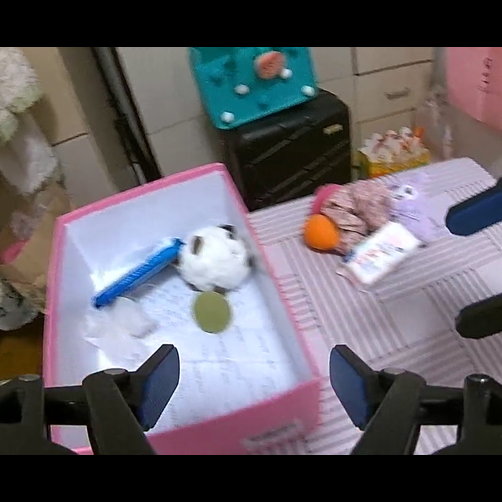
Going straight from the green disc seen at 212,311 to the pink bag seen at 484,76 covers 1053 mm.
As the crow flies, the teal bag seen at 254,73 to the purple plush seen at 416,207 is 621 mm.
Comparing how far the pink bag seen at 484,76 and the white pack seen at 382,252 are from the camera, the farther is the pink bag.
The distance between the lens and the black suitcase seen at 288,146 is 1006 mm.
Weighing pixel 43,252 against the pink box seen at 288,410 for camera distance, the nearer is the pink box seen at 288,410.
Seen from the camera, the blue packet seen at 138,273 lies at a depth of 406 mm.
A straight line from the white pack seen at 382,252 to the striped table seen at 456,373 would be 153 mm long.
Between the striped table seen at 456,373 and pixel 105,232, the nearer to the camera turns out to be the striped table seen at 456,373.
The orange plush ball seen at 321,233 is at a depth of 447 mm.
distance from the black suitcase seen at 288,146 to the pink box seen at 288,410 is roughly 846 mm
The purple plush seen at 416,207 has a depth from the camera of 446 mm.
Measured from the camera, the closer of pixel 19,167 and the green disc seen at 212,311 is the green disc seen at 212,311.
